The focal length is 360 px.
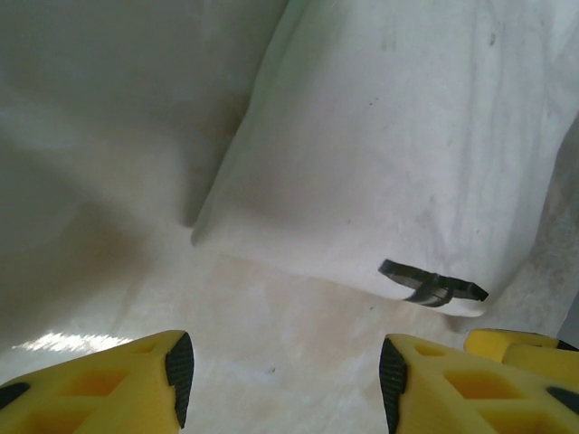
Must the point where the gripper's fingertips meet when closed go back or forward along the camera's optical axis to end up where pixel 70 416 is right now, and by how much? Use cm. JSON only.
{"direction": "back", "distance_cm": 3.5}

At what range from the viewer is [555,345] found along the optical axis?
0.767ft

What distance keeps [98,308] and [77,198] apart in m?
0.034

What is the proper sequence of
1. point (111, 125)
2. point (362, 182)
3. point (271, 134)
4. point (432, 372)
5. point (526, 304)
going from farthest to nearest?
point (526, 304) → point (362, 182) → point (271, 134) → point (111, 125) → point (432, 372)

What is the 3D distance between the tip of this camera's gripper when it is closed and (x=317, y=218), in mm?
48

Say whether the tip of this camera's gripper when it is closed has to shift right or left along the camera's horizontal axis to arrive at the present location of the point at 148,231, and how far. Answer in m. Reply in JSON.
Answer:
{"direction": "left", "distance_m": 0.041}

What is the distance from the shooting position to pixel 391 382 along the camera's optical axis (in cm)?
8.6

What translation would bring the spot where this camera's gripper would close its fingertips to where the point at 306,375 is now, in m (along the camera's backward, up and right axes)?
(-0.084, -0.044, 0.011)

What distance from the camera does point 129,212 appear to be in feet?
0.330

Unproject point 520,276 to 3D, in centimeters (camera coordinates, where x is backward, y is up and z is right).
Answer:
(-36.1, -5.8, 24.3)

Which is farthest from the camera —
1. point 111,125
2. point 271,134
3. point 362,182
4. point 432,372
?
point 362,182

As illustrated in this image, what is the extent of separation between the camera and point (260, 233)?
11.8 centimetres

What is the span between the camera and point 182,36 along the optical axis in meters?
0.095

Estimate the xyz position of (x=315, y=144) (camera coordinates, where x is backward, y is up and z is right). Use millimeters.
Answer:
(-117, 25, 10)

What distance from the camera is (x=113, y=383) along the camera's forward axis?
0.072 m

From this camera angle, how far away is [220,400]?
0.478 ft

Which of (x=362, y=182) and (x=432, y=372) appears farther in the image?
(x=362, y=182)

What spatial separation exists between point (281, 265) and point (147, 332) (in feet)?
0.168

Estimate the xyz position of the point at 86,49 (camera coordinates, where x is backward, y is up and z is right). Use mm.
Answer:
(-83, 40, -46)

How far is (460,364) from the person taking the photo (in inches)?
2.82

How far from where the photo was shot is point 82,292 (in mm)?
99

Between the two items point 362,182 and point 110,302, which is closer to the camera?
point 110,302

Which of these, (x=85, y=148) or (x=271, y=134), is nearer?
(x=85, y=148)

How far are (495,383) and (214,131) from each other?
9.5 cm

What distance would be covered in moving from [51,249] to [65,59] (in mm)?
47

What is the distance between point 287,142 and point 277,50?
0.030 m

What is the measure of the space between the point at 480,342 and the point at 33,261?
0.264 meters
